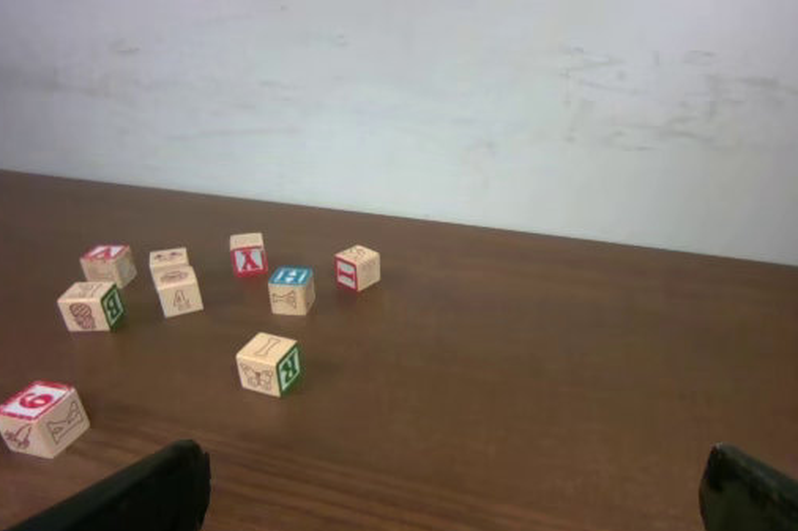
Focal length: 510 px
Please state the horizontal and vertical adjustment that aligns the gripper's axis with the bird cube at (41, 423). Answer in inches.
left 9.3 in, then down 4.8 in
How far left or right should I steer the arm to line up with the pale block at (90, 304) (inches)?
left 11.2 in
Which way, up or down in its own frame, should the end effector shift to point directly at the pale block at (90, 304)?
down
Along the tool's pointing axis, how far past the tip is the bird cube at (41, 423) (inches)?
roughly 6.2 in
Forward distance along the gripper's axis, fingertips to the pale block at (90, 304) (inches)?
roughly 11.0 in
